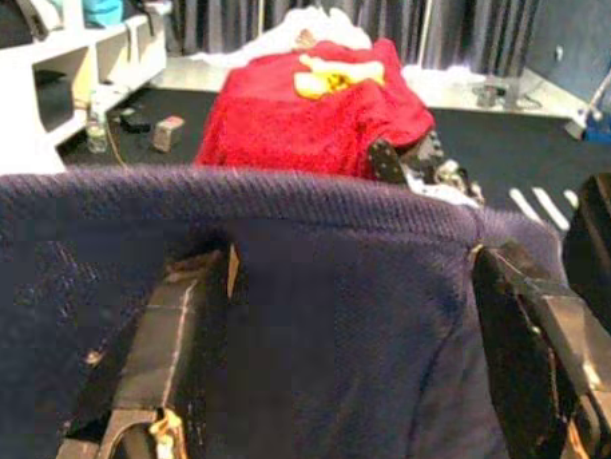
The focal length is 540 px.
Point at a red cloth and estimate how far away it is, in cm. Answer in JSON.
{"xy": [262, 127], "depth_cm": 123.7}
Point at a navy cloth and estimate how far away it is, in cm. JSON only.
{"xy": [349, 402], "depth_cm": 12.2}
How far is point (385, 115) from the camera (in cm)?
122.5
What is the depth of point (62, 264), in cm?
9.4
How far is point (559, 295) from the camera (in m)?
0.08
